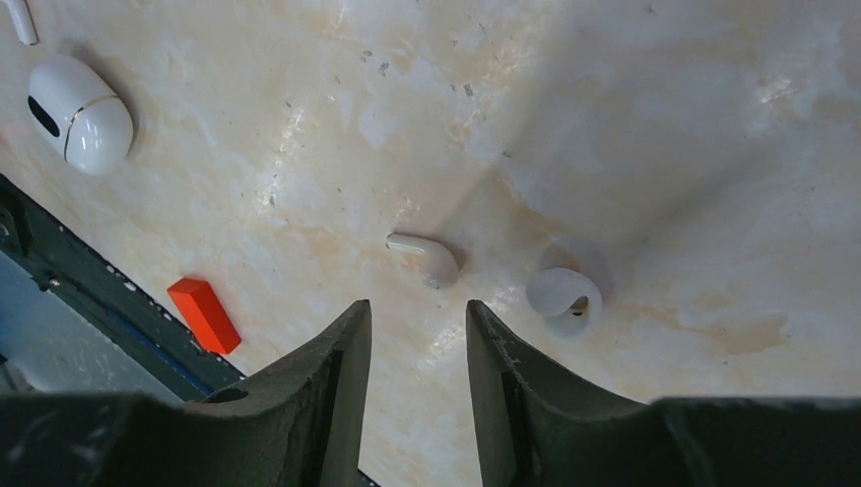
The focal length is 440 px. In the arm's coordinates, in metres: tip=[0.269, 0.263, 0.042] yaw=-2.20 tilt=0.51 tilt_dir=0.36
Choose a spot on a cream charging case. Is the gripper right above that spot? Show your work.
Cream charging case: at (79, 112)
Where the gripper would land: (446, 269)
Error right in the picture ≈ -0.163 m
Error up in the picture ≈ 0.042 m
Picture right, in the arm's axes = (cos(yaw), sin(yaw)) = (cos(-2.20), sin(-2.20)) = (-0.589, -0.808)
Picture up, in the arm's axes = (-sin(yaw), cos(yaw)) = (0.808, -0.589)
Move = error right × picture right + error up × picture up = -0.163 × (-0.589, -0.808) + 0.042 × (0.808, -0.589) = (0.130, 0.107) m
New position = tip + move = (0.269, 0.263) + (0.130, 0.107) = (0.399, 0.370) m
Length of the move = √(0.130² + 0.107²) = 0.168 m
Lined up (within 0.02 m)? 0.168 ≥ 0.02, so no
